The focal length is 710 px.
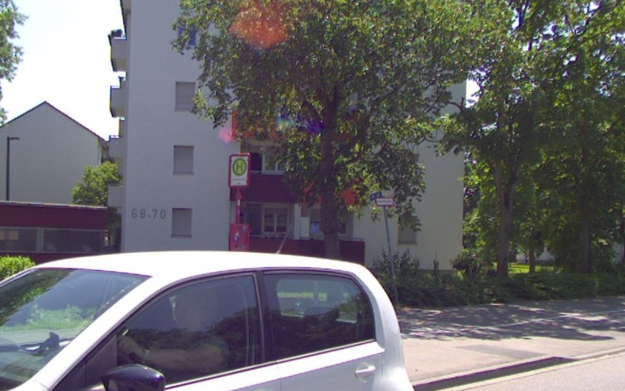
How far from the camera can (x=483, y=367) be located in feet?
30.5

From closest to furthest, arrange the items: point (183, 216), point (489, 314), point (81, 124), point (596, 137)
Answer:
point (489, 314) < point (596, 137) < point (183, 216) < point (81, 124)

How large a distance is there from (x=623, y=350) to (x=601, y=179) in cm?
1352

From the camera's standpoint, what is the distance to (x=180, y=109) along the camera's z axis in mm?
30520

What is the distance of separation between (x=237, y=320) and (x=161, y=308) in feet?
2.58

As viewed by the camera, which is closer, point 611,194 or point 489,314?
point 489,314

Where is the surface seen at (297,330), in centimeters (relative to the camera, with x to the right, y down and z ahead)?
(-10, 82, 447)

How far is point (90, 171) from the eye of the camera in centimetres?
6175

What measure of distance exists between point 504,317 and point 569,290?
318 inches

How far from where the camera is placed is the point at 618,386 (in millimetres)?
9000

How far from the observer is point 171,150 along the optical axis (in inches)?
1188

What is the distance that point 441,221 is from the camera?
32.6 meters

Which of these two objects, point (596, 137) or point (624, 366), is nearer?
point (624, 366)

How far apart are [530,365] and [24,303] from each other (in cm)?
808

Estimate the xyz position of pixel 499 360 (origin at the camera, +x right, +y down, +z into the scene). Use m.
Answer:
(2.43, 2.14, 9.91)

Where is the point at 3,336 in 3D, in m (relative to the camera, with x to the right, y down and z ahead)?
(-1.67, 0.73, 3.58)

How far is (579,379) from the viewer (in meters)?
9.43

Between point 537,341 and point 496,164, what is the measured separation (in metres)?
12.6

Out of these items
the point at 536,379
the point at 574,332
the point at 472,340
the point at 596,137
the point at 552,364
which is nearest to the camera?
the point at 536,379

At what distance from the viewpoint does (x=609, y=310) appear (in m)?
19.4

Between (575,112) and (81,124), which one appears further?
(81,124)

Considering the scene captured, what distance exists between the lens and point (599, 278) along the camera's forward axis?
86.4ft

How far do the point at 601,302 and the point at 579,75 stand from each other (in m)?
6.54
